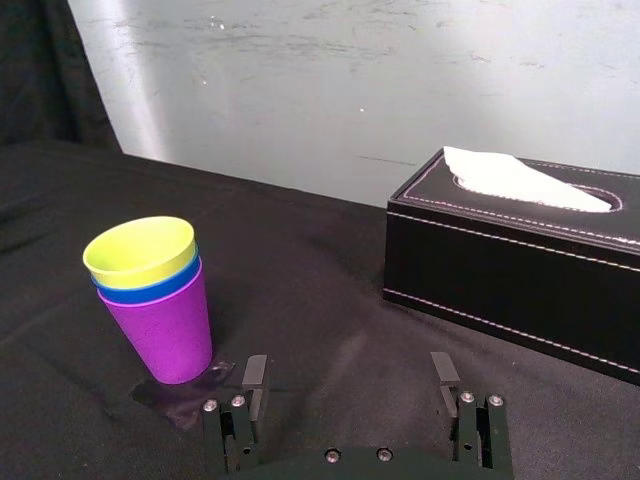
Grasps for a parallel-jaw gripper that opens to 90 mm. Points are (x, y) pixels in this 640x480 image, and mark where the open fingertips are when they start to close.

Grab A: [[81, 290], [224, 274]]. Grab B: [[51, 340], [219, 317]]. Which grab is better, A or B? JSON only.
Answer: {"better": "A", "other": "slips"}

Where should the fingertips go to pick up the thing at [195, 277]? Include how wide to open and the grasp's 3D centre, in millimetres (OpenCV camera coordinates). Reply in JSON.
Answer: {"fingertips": [[81, 305], [217, 259]], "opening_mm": 84, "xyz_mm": [-108, 22, 249]}

